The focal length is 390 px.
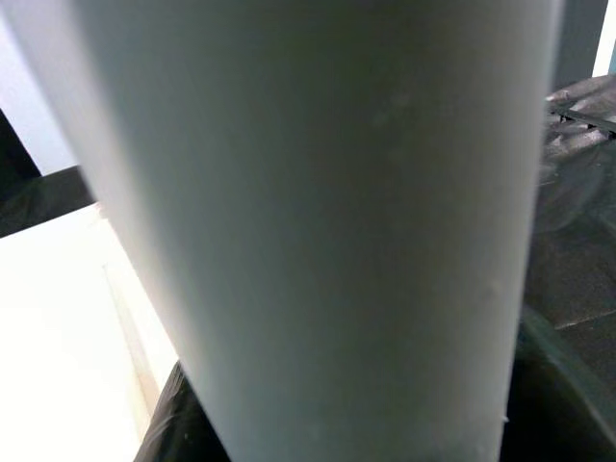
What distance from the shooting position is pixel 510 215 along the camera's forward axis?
0.207 feet

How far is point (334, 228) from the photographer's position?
1.95 inches

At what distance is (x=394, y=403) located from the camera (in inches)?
2.42

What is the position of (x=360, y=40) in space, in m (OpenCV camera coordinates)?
(0.006, -0.020, 0.042)

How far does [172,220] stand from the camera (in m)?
0.06

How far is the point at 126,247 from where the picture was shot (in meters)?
0.07

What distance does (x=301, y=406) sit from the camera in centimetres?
6.2

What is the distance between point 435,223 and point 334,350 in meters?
0.02

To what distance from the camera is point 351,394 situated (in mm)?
60

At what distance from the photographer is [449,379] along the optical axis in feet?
0.20

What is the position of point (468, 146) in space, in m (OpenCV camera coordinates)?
(0.021, -0.010, 0.051)

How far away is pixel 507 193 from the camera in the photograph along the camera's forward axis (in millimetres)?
61

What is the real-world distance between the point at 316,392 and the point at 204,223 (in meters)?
0.03

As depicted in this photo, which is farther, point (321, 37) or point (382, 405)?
point (382, 405)

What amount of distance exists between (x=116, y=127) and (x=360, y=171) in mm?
34

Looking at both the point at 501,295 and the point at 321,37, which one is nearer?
the point at 321,37

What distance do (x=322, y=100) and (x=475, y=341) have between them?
0.04m

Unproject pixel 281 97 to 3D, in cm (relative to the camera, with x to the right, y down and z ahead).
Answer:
(-0.3, -1.5, 4.4)

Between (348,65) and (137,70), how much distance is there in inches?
1.02

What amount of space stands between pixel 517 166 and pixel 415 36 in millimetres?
32
